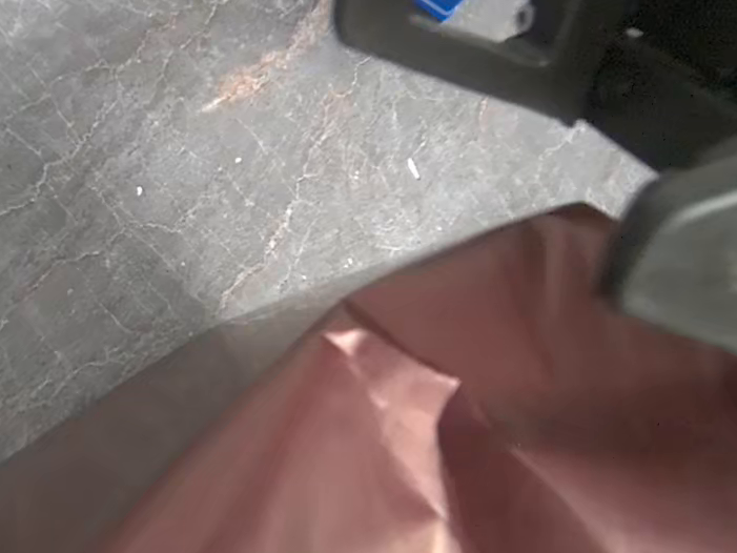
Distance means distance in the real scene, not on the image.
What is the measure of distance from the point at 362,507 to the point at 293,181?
0.651ft

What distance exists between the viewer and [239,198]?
0.26 metres

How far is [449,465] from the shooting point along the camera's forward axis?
0.11 meters

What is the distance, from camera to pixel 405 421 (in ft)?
0.35

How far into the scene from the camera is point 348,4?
15.4cm

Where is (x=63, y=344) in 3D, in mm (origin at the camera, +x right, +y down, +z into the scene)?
(-92, 20, 201)

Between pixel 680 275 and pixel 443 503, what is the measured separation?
40 millimetres

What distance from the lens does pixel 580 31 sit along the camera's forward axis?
18.5 centimetres

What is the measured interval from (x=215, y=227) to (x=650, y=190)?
17.7 centimetres

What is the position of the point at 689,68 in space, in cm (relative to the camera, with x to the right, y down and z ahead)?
(6.6, -4.3, 18.6)

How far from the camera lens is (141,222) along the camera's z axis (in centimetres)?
23.0

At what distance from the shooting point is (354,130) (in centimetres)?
31.8

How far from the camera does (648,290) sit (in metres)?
0.10

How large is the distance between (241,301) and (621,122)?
12.6 cm

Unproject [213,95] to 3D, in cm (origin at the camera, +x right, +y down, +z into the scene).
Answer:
(-5.9, -6.5, 26.5)

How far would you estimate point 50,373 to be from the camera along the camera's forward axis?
0.20 meters
